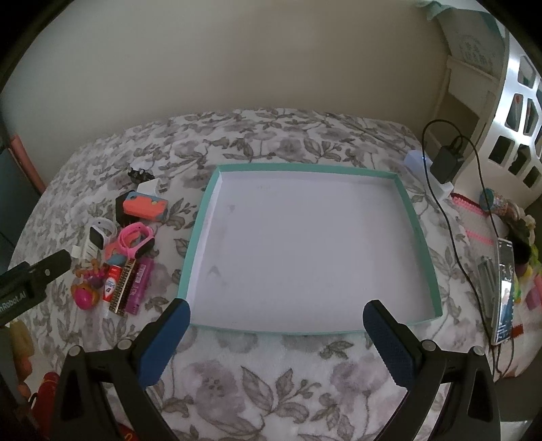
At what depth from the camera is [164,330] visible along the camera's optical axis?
73mm

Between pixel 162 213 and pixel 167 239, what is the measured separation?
0.042m

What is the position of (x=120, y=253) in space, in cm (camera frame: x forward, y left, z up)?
(23.7, 22.0, -2.0)

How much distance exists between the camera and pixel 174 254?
256 mm

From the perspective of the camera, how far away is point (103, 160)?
420 mm

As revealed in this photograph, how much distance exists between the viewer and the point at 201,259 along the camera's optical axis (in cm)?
24.6

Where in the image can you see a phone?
[505,288]

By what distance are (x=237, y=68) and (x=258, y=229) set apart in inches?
18.47

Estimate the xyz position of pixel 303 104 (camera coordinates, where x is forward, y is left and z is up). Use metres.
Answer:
(0.486, -0.079, 0.372)

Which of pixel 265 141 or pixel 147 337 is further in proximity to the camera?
pixel 265 141

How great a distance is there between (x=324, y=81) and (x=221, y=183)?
0.406m

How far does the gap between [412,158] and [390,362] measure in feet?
1.309

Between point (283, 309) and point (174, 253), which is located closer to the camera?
point (283, 309)

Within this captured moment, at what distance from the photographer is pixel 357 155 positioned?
1.161 ft

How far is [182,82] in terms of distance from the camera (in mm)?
433

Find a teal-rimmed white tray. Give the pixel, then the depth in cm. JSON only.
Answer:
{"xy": [198, 234], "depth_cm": 24.4}

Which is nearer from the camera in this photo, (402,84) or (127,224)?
(127,224)

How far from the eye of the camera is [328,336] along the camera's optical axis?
19.8 centimetres

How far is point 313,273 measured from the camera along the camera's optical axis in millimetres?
234
